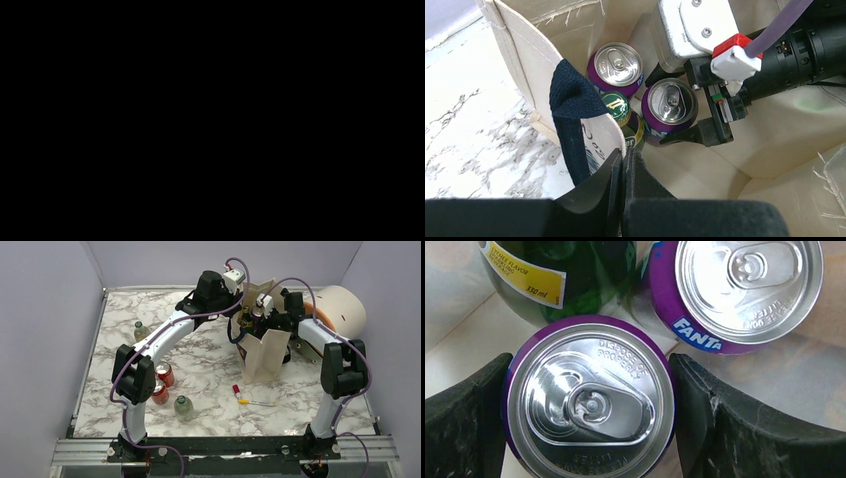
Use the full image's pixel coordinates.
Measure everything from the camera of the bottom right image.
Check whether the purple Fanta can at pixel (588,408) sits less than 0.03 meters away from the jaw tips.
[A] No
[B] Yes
A
